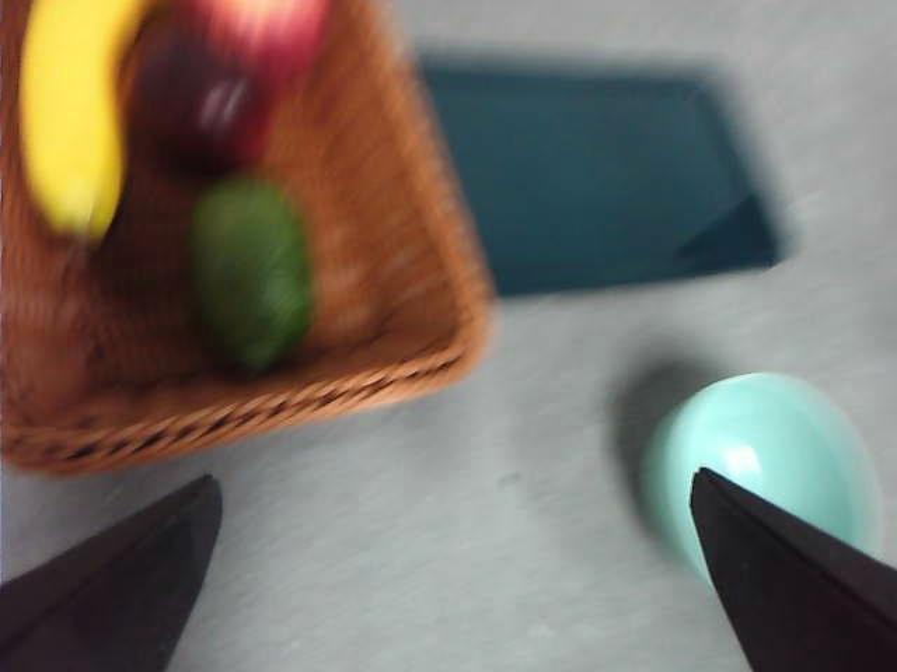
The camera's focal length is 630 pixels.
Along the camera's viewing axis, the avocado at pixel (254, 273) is 0.25 m out.
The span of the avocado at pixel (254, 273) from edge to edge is 0.05 m.
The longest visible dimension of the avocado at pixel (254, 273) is 0.08 m.
